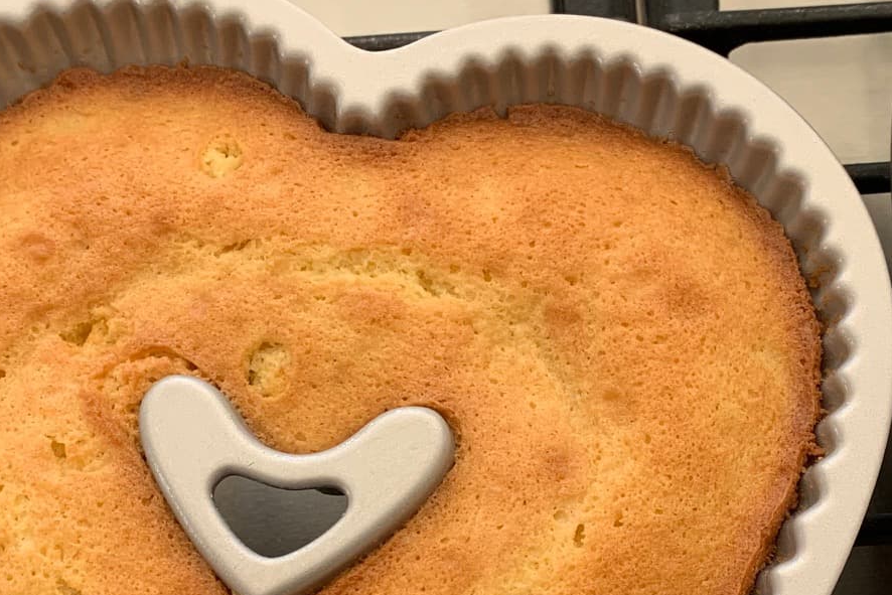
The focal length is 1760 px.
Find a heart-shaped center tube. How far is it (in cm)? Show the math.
Location: (345, 468)
Edges: (155, 472), (427, 496)
Apparent size = √((427 − 155)² + (496 − 472)²) = 273 px
Physical size ≈ 6.0 cm
Depth = focal length × physical size ÷ apparent size = 1760 × 6.0 ÷ 273 = 38.7 cm
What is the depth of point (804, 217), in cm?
41.5
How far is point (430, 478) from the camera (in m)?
0.390
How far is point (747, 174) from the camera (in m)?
0.425
